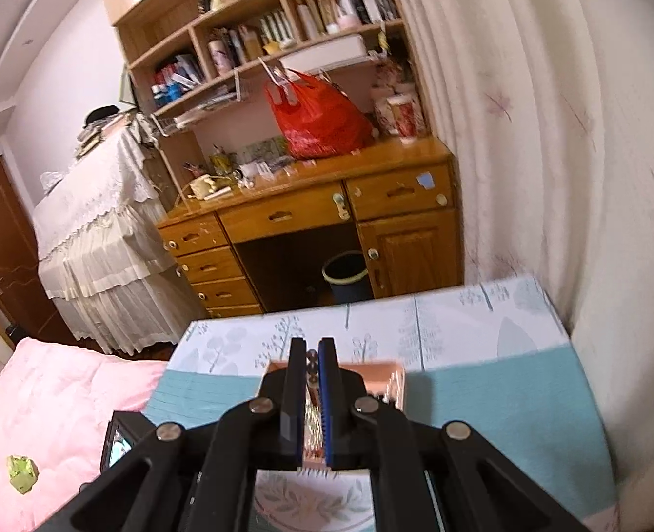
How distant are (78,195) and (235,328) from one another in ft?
4.936

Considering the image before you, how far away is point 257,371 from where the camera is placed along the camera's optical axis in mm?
429

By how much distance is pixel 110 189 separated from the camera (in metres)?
1.127

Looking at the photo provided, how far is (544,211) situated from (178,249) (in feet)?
4.193

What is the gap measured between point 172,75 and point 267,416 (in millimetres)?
1501

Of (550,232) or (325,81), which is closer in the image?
(550,232)

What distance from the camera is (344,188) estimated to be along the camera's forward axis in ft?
3.040

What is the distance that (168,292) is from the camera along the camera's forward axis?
4.209 feet

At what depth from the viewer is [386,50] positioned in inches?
31.79

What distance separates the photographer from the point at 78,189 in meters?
1.220

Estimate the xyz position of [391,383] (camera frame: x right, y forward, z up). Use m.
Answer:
(0.078, 0.330, -0.139)

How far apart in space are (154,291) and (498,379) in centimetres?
137.4

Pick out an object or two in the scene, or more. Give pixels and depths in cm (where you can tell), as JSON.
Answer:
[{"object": "tray", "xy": [395, 383], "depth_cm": 32.4}, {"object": "pink bed", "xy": [47, 419]}, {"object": "curtain", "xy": [554, 175], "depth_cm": 32.0}, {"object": "wooden desk", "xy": [310, 219], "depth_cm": 100.6}]

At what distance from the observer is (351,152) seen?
1.051 meters

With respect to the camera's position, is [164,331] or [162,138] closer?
[162,138]

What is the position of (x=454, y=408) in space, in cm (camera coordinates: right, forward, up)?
(14.9, 29.3, -16.3)

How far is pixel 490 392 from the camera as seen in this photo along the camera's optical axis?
0.958 feet

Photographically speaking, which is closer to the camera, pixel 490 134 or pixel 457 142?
pixel 490 134
